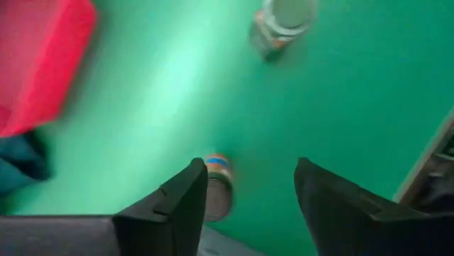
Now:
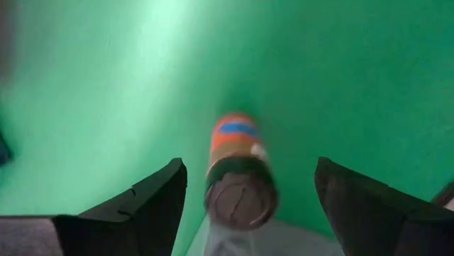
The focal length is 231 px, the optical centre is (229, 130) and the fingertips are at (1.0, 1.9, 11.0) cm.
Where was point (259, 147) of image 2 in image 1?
[228, 173]
